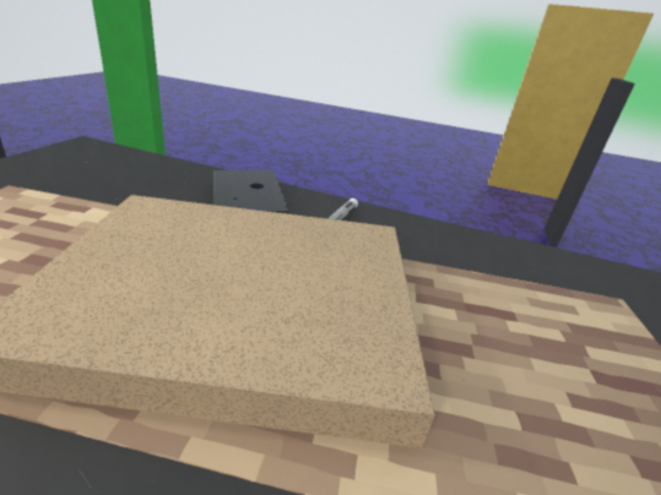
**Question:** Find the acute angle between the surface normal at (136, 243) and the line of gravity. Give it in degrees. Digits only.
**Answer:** 0

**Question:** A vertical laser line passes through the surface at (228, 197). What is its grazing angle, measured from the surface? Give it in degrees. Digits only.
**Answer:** 90

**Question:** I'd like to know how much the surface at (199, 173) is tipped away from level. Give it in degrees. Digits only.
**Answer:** 0

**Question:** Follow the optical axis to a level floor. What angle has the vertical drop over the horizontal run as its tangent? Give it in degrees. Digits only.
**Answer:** 33

